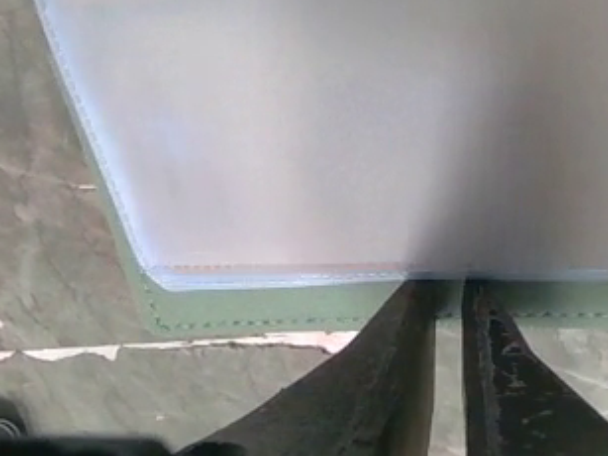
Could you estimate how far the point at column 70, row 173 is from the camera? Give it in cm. Maybe 17.0 centimetres.
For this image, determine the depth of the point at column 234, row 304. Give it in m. The point at column 234, row 304 sits about 0.171 metres away.
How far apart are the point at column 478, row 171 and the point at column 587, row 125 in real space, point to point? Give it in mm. Just about 19 millimetres.
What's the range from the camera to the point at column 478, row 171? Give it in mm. Its depth is about 133 millimetres.
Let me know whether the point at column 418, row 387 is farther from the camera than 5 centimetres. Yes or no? Yes
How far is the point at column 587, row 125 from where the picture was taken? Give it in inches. It's 4.9 inches away.
